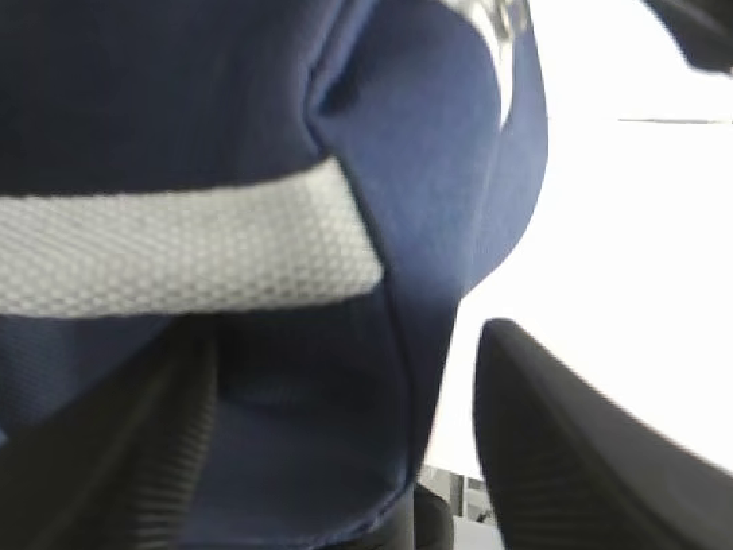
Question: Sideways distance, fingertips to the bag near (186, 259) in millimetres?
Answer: 24 millimetres to the left.

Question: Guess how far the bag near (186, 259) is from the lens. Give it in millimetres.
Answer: About 93 millimetres.

